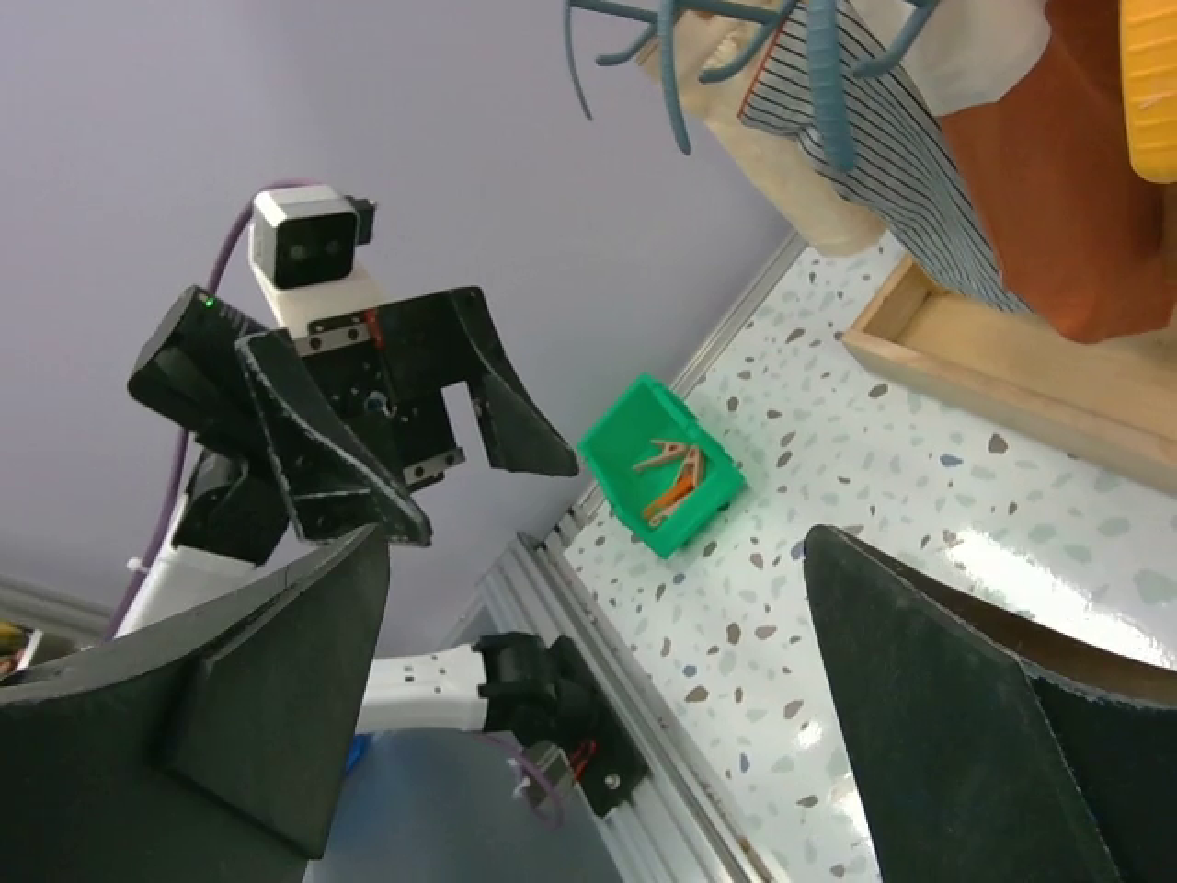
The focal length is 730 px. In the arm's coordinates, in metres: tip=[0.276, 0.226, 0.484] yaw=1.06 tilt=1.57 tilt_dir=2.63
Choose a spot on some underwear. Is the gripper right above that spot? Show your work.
Underwear: at (1056, 195)
Going straight down, the gripper lands at: (1140, 868)
Error right in the picture ≈ 0.121 m (measured parallel to the ground, though from here the point appears left of the landing spot)
Error up in the picture ≈ 0.226 m
Picture right, in the arm's axes = (cos(yaw), sin(yaw)) = (cos(1.06), sin(1.06)) = (0.489, 0.872)
Picture up, in the arm's axes = (-sin(yaw), cos(yaw)) = (-0.872, 0.489)
Move = error right × picture right + error up × picture up = 0.121 × (0.489, 0.872) + 0.226 × (-0.872, 0.489) = (-0.138, 0.216) m
Goal = tip + move = (0.276, 0.226) + (-0.138, 0.216) = (0.138, 0.442) m
Length of the move = √((-0.138)² + 0.216²) = 0.256 m
Lined up (within 0.02 m)? 0.256 ≥ 0.02, so no
